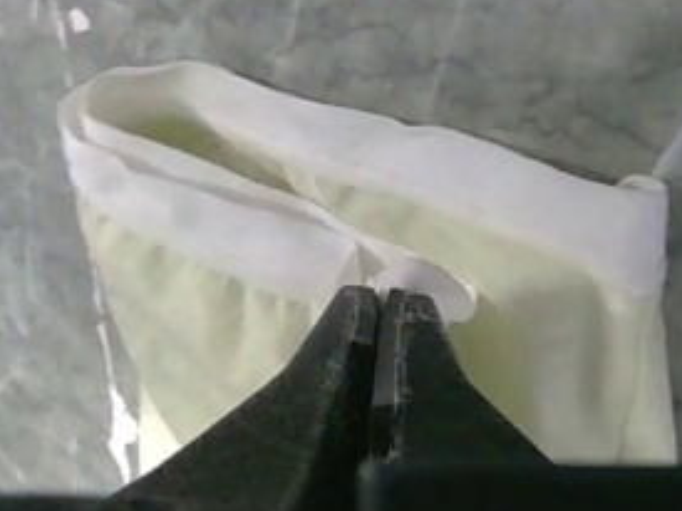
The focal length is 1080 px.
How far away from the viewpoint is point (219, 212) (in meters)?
0.225

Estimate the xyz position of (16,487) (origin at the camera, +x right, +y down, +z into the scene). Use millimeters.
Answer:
(-123, 87, 428)

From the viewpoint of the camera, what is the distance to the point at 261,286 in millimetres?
228

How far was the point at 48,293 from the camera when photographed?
13.24 inches

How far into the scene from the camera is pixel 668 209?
0.503 feet

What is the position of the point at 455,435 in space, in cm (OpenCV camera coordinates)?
(1.0, 1.5, 9.4)

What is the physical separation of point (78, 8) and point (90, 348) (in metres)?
0.111

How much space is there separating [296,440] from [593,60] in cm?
8.4

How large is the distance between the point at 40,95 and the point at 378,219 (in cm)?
12.8

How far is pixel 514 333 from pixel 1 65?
182 millimetres

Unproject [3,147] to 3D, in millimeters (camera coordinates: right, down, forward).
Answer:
(-97, -32, 319)

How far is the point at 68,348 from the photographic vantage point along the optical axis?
0.339 m

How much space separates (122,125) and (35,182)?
0.084m

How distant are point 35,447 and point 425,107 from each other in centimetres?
26.2

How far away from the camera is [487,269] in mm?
184

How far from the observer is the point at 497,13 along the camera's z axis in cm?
16.3

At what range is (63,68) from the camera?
0.275 m

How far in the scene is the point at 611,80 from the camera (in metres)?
0.152
